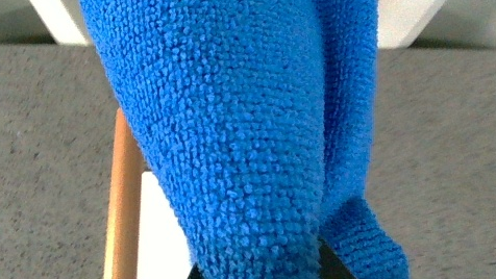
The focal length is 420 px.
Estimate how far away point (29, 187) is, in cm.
33.1
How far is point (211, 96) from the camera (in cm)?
7.6
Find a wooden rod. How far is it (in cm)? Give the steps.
Location: (121, 237)
Edges: (106, 240), (138, 242)
Size in the image = sqrt((138 - 106)^2 + (242 - 240)^2) = 32 px
Physical size: about 1.3 cm
Depth = focal length * physical size / size in the image = 420 * 1.3 / 32 = 17.1 cm
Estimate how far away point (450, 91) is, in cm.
36.9
